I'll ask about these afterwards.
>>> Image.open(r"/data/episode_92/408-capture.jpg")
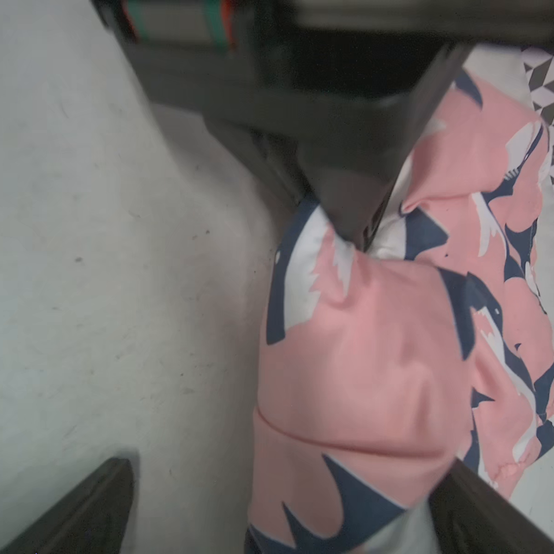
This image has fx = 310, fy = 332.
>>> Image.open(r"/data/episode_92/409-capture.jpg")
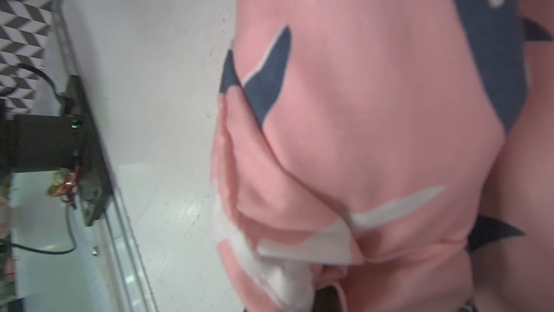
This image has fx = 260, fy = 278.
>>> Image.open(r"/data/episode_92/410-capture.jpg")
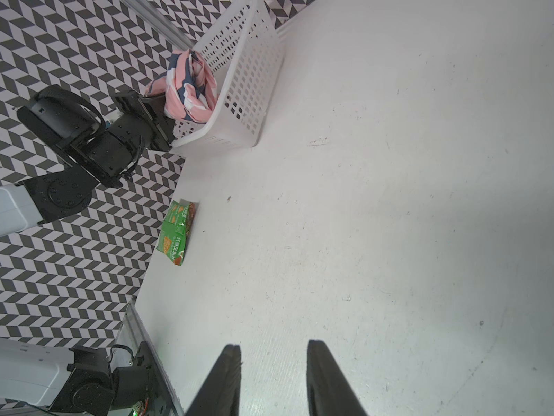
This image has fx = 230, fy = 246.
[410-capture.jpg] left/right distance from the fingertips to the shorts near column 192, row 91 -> 9.5 cm left.
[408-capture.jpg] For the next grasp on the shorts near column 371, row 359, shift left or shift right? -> Right.
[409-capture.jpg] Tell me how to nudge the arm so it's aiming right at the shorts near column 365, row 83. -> 1.8 cm right, then 6.9 cm up.
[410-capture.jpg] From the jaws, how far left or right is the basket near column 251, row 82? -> 0.1 cm left.
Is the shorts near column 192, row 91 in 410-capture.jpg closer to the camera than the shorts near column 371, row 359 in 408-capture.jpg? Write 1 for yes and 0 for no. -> 0
